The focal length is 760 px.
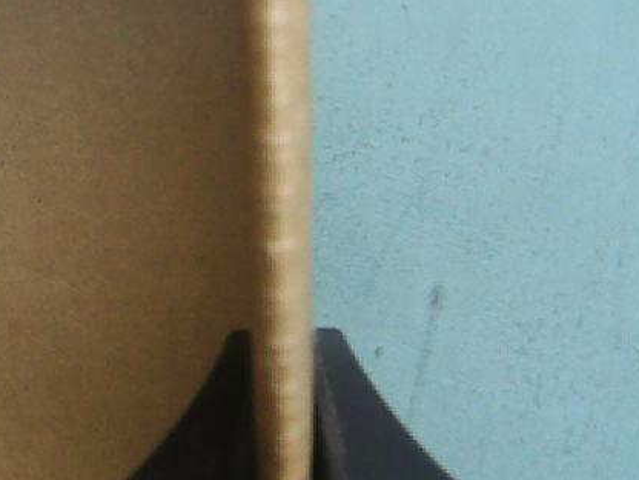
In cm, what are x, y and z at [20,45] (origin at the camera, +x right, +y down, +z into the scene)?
(-6.1, -4.0, 15.0)

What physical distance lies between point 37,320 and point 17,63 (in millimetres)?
57

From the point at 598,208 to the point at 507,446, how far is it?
12.0 cm

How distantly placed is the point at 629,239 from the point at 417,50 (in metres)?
0.14

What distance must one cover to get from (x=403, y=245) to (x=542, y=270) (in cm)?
6.6

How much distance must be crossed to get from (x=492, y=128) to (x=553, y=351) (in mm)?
109

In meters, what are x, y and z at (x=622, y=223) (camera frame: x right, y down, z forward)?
(0.145, -0.008, 0.375)

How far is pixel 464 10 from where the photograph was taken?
15.19 inches

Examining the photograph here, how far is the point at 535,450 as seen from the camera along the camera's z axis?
0.35 meters

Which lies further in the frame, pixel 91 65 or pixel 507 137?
pixel 507 137

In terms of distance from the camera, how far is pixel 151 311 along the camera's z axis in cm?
16.8

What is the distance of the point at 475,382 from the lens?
355 millimetres

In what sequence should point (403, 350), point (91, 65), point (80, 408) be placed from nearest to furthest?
point (91, 65)
point (80, 408)
point (403, 350)

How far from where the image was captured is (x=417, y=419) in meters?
0.35

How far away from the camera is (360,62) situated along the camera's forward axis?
14.78 inches

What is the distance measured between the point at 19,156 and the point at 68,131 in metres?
0.01

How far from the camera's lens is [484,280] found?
36.3 centimetres

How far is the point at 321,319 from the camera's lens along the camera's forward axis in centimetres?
35.1

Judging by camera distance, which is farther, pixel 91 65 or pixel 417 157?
pixel 417 157

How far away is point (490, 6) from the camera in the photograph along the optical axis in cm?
38.8

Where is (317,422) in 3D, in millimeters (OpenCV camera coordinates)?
(0, 22, 93)

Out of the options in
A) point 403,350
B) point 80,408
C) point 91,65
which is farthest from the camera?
point 403,350

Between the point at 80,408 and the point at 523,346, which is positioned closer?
the point at 80,408
